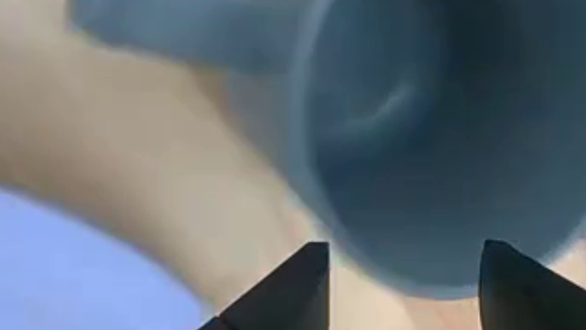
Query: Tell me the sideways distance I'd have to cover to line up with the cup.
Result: Right by 0.018 m
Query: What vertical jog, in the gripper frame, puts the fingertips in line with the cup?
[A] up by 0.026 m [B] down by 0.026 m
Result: A
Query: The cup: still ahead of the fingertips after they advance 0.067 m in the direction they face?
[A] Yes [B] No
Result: A
